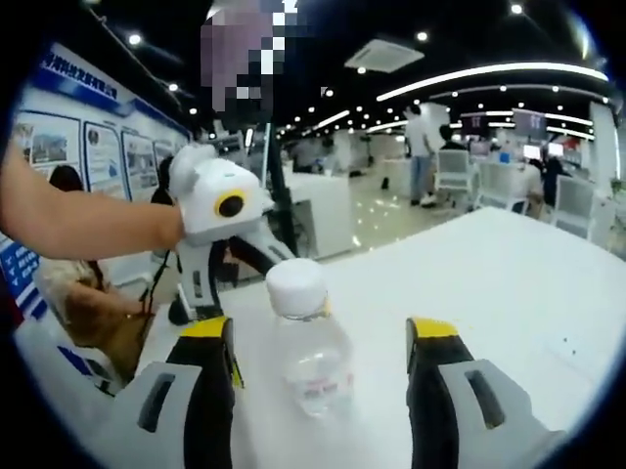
- For this image, determine the depth of the bottle at <305, 352>. (Unit: centimeters) Digits only.
= 11.1
- Check if point <416, 348> is closer to camera than point <170, 111>.
= yes
- point <475, 339> further than 40 centimetres from cam
= no
- how far away is point <352, 141> from the camera in this shot
(Unit: centimeters) Digits only.
= 469.1
- Camera-to-point <201, 360> range? (Unit: centimeters) Digits only.
= 6.4
